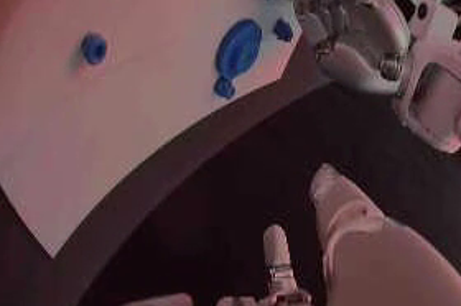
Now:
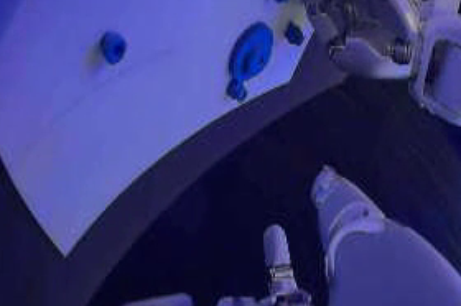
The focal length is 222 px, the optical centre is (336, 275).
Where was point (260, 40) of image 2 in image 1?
[248, 37]
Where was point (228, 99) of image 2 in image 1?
[216, 97]
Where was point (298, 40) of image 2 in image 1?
[288, 37]
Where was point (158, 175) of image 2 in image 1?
[147, 173]
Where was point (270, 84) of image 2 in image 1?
[259, 82]
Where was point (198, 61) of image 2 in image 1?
[184, 59]
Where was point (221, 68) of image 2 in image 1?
[208, 65]
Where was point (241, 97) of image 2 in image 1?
[229, 95]
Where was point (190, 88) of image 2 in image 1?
[176, 85]
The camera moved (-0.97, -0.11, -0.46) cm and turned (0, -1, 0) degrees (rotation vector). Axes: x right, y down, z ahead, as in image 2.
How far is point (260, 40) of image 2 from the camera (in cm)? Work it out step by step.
Match in image 1: (248, 37)
Lens distortion: too large to triangulate
Estimated depth ≈ 18.1 cm
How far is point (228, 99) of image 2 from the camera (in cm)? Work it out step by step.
Match in image 1: (216, 97)
Lens distortion: too large to triangulate
Estimated depth ≈ 23.0 cm
